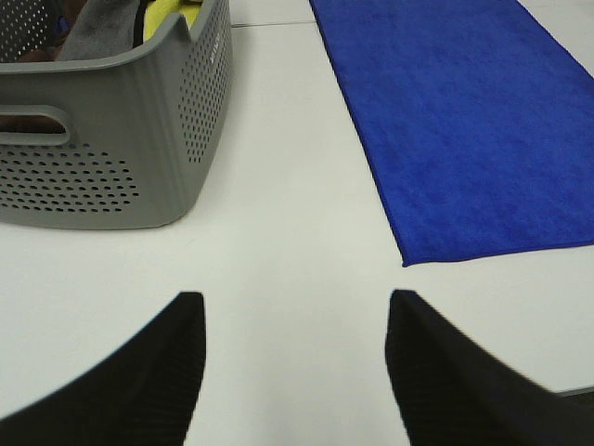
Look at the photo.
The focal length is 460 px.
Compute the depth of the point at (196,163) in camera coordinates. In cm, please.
~45.2 cm

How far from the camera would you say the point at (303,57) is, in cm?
~64.5 cm

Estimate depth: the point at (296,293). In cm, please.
~40.7 cm

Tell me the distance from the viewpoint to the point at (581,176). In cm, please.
~49.5 cm

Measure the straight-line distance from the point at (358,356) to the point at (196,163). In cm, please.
~23.4 cm

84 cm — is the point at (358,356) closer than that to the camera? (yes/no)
Yes

